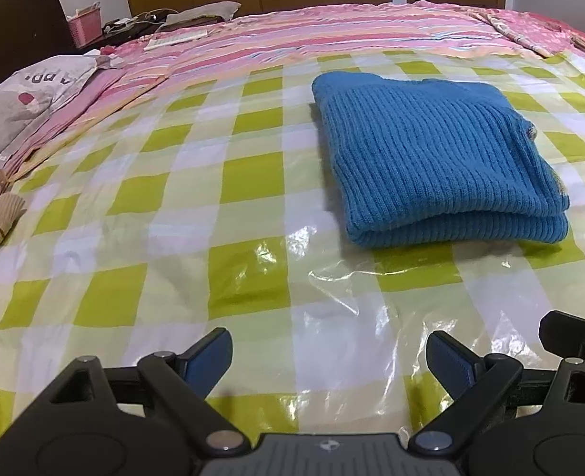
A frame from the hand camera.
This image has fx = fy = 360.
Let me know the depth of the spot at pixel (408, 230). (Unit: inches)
8.6 inches
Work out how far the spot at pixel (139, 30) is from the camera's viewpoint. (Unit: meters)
1.205 meters
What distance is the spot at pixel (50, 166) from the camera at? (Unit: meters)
0.435 meters
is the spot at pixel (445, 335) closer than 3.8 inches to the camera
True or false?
False
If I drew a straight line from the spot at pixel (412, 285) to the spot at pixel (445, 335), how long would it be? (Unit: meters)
0.084 meters
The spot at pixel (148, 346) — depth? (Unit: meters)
0.209 meters
